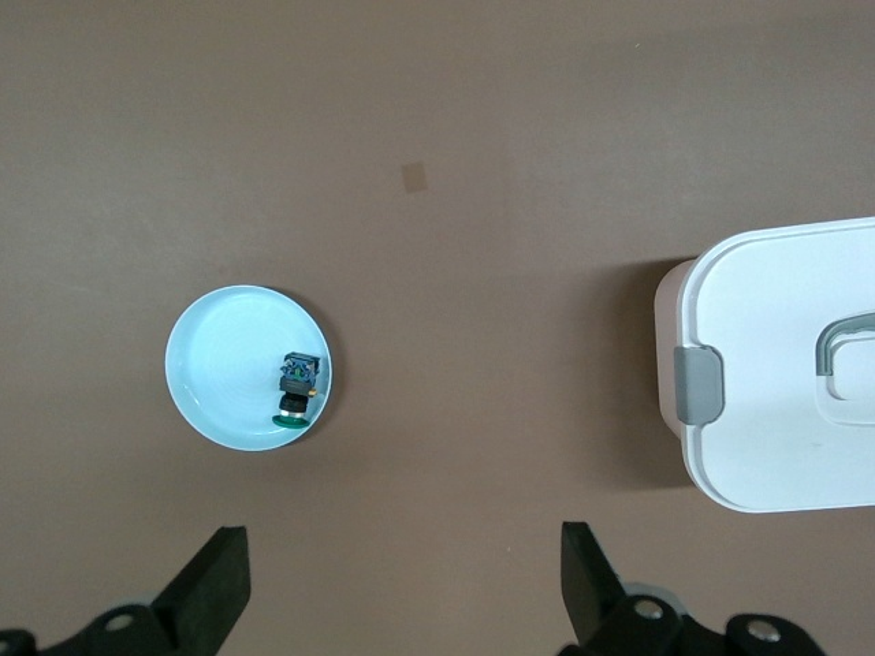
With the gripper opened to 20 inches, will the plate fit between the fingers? yes
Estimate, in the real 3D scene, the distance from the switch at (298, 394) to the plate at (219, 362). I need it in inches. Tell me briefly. Best guess: 4.0 inches.
